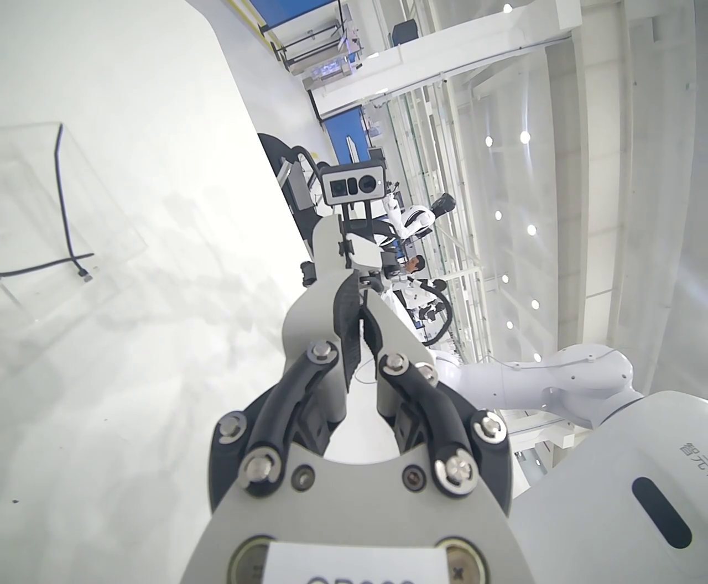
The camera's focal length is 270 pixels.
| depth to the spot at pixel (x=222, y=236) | 35 centimeters |
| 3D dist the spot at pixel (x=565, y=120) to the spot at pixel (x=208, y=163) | 470 centimeters |
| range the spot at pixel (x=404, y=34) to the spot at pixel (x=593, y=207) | 406 centimeters |
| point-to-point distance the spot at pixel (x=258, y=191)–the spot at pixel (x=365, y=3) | 598 centimeters |
